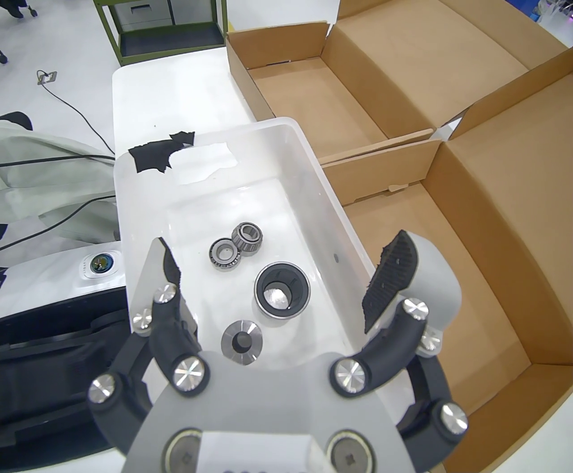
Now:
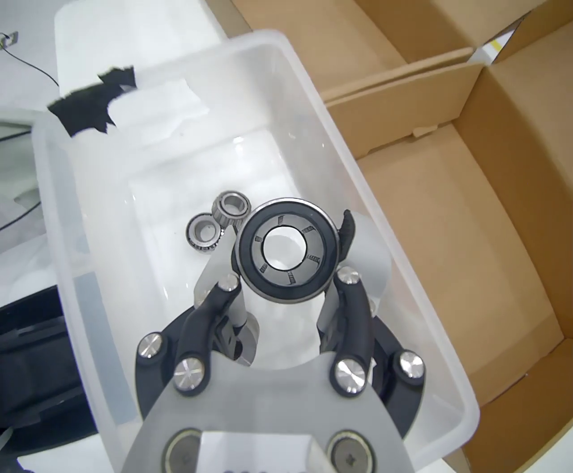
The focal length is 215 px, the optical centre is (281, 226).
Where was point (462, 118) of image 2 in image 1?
[428, 179]
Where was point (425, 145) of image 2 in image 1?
[399, 198]
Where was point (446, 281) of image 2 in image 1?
hidden
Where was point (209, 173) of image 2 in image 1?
[230, 208]
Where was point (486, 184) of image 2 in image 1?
[450, 230]
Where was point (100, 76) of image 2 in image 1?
[170, 135]
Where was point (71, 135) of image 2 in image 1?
[138, 172]
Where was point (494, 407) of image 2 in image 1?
[468, 424]
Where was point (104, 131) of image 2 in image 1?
[163, 171]
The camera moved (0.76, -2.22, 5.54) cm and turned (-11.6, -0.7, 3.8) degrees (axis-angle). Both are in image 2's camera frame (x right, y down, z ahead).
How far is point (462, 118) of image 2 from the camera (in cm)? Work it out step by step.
Same point in image 1: (428, 179)
Lens distortion: too large to triangulate
Depth ≈ 23.1 cm
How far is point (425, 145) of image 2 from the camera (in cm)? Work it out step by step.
Same point in image 1: (399, 198)
Lens distortion: too large to triangulate
Depth ≈ 24.0 cm
